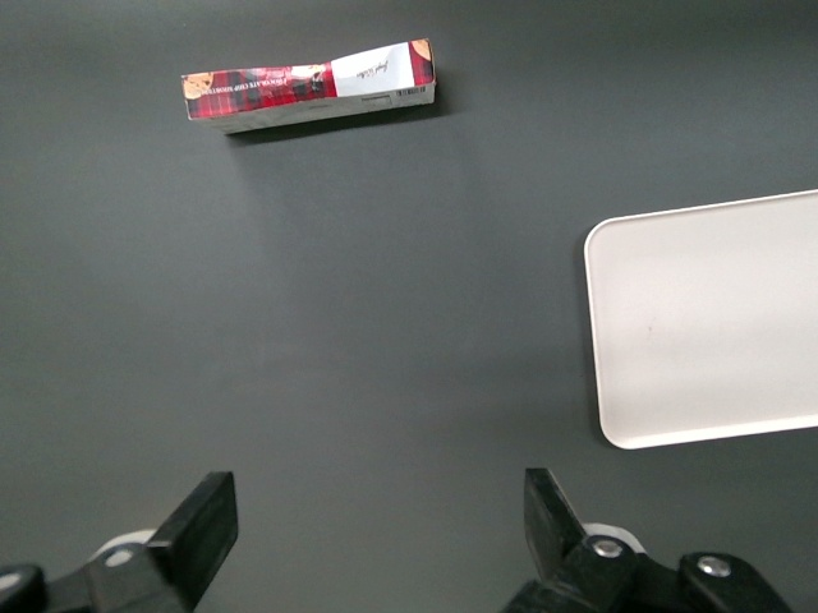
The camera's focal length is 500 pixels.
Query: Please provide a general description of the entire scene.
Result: A red and white package with a plaid pattern and pictures of cookies lies on a dark grey surface. A plain, empty white tray is partly visible at the right side. Two black gripper fingers extend into view from the bottom edge.
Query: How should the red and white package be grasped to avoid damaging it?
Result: Gently, across its narrow sides
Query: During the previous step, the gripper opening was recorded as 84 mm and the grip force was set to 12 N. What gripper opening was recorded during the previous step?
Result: The recorded gripper opening was 84 mm.
Query: Which side of the fingers is the cookie box at (311, 87) on, and how far over (inches)? A rough figure will do. Return JSON. Positive means left.
Result: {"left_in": 3}
Query: Given the gripper's current pointing direction, how far ahead of the fingertips is the cookie box at (311, 87) (inches)? A rough figure will do. Return JSON.
Result: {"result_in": 13}
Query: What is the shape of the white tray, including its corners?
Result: Rectangular with rounded corners
